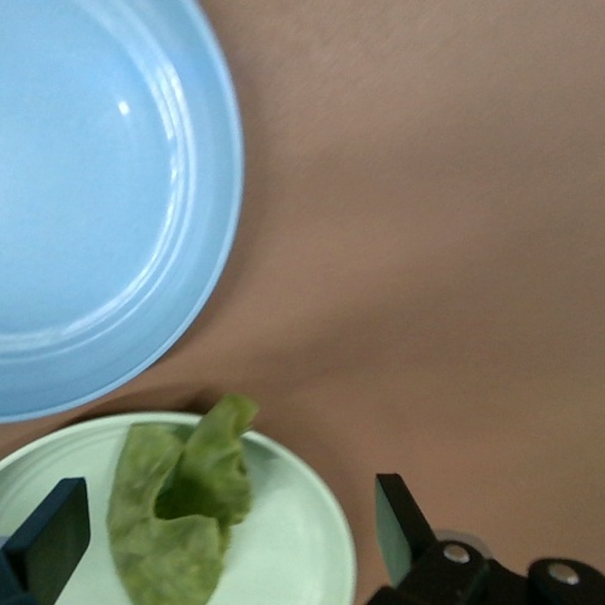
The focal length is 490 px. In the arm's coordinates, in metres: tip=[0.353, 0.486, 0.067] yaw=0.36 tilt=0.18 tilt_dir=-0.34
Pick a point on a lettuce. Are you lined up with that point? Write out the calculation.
Lettuce: pixel (180, 494)
Spot straight below the gripper: (225, 425)
Error right in the image ≈ -0.020 m
Error up in the image ≈ -0.037 m
Image right, in the arm's axes = (cos(yaw), sin(yaw)) = (cos(0.36), sin(0.36)) = (0.936, 0.352)
Image up, in the arm's axes = (-sin(yaw), cos(yaw)) = (-0.352, 0.936)
Move = error right × image right + error up × image up = -0.020 × (0.936, 0.352) + (-0.037) × (-0.352, 0.936) = (-0.006, -0.042) m
New position = tip + move = (0.353, 0.486) + (-0.006, -0.042) = (0.347, 0.444) m
Distance to move = √((-0.006)² + (-0.042)²) = 0.042 m
Lined up (within 0.02 m)? 0.042 ≥ 0.02, so no
